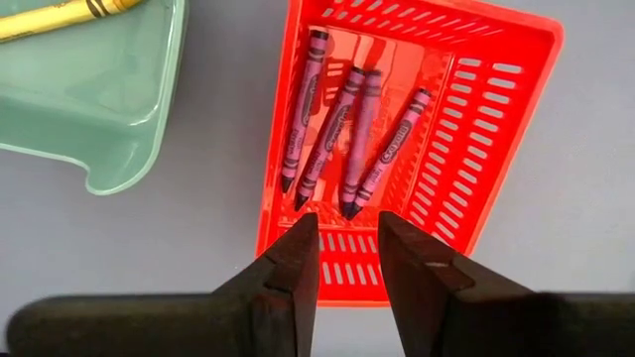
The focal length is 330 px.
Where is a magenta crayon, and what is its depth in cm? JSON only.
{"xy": [420, 102], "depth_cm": 18.4}
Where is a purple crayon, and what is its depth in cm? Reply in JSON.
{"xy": [318, 35], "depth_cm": 15.6}
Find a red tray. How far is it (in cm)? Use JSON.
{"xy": [472, 50], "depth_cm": 16.6}
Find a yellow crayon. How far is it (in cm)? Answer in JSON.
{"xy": [45, 19], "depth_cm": 13.9}
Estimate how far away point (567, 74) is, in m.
0.200
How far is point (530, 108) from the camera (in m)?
0.143
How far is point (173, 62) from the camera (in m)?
0.111
